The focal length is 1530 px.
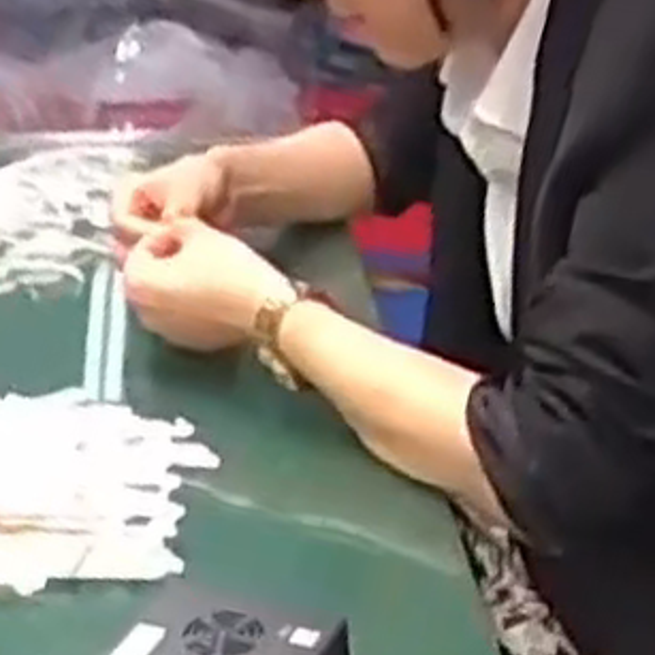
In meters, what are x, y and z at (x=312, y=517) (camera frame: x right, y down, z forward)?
(-0.008, 0.106, 0.851)

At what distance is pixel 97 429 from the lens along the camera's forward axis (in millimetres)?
766

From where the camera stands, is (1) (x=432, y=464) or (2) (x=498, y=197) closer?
(1) (x=432, y=464)

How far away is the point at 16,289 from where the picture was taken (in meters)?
1.025

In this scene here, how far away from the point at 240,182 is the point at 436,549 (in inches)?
13.05

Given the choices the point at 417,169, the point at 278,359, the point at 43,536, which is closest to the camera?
the point at 43,536

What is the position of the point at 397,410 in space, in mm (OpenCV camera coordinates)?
(35, 41, 760)

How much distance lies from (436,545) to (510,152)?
0.232 meters

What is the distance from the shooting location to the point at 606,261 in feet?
2.335

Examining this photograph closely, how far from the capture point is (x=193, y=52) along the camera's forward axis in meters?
2.848

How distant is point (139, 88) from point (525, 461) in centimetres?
230.0

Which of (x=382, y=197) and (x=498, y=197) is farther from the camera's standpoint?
(x=382, y=197)

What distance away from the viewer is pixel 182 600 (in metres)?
0.580

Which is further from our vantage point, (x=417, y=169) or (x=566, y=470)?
(x=417, y=169)

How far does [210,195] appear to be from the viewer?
0.994 m

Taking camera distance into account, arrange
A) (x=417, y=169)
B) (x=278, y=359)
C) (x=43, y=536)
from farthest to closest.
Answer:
(x=417, y=169) > (x=278, y=359) > (x=43, y=536)

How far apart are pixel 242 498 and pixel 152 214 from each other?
0.185 metres

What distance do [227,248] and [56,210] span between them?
31.0cm

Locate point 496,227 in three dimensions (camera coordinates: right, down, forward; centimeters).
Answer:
(10.1, -6.0, 92.4)

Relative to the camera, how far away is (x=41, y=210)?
1.130m

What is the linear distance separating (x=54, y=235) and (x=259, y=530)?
0.314 m

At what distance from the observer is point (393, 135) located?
112.4cm

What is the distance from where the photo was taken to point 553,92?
90.3 cm
